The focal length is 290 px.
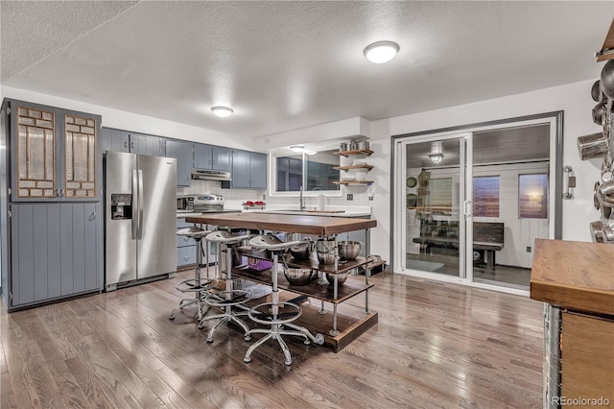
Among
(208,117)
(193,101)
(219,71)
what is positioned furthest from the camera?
(208,117)

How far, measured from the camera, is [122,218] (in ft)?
12.4

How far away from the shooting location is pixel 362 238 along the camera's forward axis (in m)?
4.57

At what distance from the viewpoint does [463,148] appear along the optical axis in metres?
3.94

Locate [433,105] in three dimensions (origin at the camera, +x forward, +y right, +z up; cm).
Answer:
(395, 170, 134)

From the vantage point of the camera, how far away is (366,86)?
330cm

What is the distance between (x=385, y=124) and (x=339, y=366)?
12.0 ft

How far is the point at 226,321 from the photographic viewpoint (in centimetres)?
268

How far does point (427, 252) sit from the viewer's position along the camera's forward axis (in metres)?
4.70

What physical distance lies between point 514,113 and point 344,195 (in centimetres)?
263

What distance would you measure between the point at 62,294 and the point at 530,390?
432cm

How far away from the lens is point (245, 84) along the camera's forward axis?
3.23 meters

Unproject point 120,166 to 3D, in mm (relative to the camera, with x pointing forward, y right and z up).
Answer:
(3744, -2385, 484)

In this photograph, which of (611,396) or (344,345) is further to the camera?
(344,345)

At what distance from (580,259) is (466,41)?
209 centimetres

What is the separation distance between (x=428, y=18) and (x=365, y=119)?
253 centimetres

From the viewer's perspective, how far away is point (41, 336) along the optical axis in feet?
7.98

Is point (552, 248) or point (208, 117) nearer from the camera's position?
point (552, 248)

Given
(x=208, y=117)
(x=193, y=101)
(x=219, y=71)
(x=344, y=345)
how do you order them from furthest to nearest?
(x=208, y=117) > (x=193, y=101) > (x=219, y=71) > (x=344, y=345)

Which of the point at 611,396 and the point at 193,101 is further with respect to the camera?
the point at 193,101

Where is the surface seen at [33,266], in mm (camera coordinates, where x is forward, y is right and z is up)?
(3064, -2865, -647)

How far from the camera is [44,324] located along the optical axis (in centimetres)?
268

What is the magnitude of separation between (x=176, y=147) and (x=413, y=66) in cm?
372
